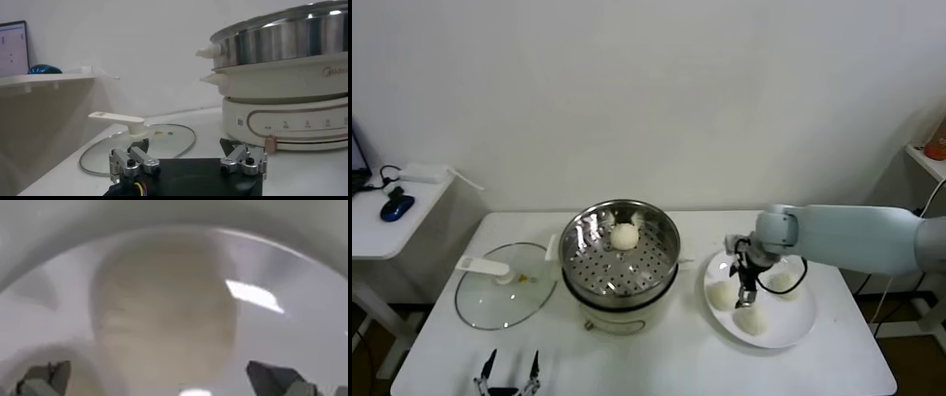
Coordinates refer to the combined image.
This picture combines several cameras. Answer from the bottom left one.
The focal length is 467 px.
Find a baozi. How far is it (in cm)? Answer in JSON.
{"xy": [162, 310], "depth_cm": 27.1}
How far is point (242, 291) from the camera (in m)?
0.274
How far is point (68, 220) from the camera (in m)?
0.284
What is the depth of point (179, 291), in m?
0.270
